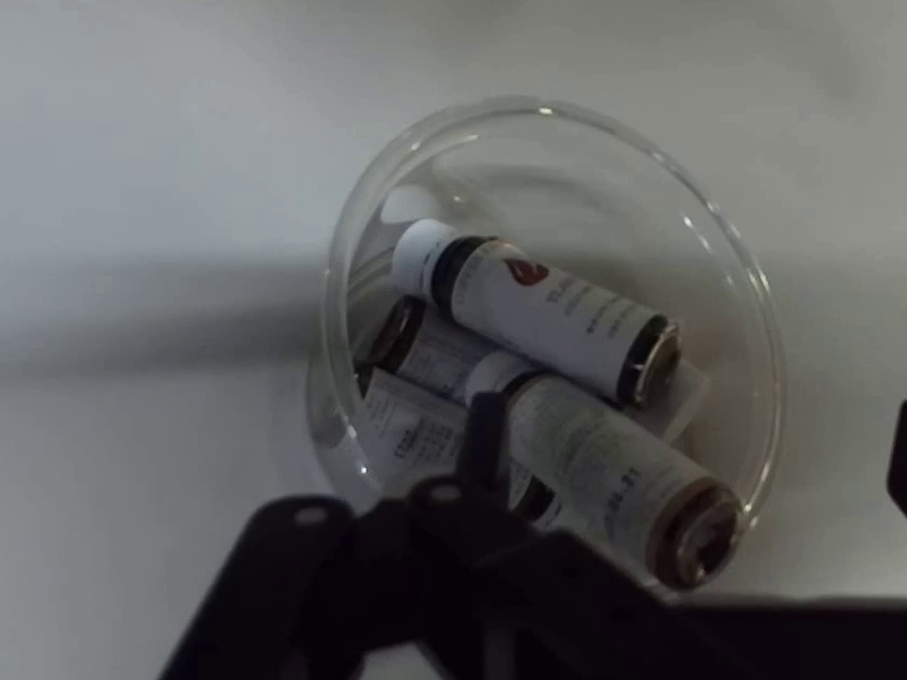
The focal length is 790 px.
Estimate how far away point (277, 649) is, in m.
0.085
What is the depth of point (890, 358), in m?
0.346
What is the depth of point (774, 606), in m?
0.098
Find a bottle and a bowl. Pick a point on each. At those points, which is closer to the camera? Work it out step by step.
Bottle: pixel (564, 321), depth: about 19.1 cm
Bowl: pixel (541, 174), depth: about 28.0 cm
Comparison: 19.1 < 28.0
Closer: bottle
